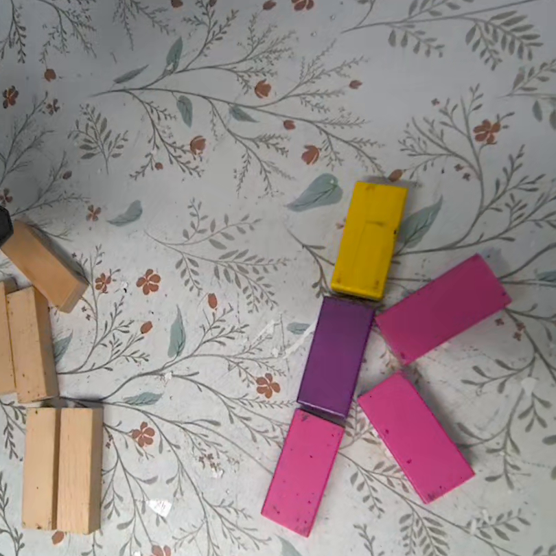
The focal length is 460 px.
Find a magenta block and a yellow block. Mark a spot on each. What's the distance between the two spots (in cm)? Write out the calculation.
Magenta block: at (303, 473), depth ≈ 25.8 cm
Yellow block: at (367, 239), depth ≈ 26.1 cm
Difference across the image ≈ 12.7 cm
Depth difference = 26.1 - 25.8 = 0.3 cm
Total distance = sqrt(difference across the image^2 + depth difference^2) = sqrt(12.7^2 + 0.3^2) = 12.7 cm
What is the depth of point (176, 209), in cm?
31.7
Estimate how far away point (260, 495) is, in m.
0.279
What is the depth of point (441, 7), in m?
0.275
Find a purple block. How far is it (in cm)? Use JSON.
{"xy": [335, 354], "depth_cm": 26.0}
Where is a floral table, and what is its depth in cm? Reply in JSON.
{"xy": [501, 44], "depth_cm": 26.2}
